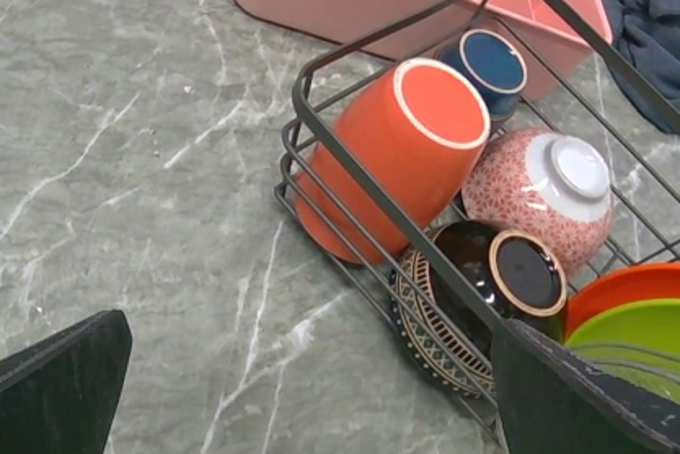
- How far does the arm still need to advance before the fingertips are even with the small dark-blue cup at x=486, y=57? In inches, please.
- Roughly 10.5 in ahead of the tips.
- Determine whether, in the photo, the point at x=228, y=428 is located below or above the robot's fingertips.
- In the photo, the point at x=228, y=428 is below the robot's fingertips.
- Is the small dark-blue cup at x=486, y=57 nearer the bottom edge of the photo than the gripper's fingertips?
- No.
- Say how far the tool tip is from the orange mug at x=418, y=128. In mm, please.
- About 181 mm.
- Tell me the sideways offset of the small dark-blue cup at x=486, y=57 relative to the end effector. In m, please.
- Probably 0.098 m to the right.
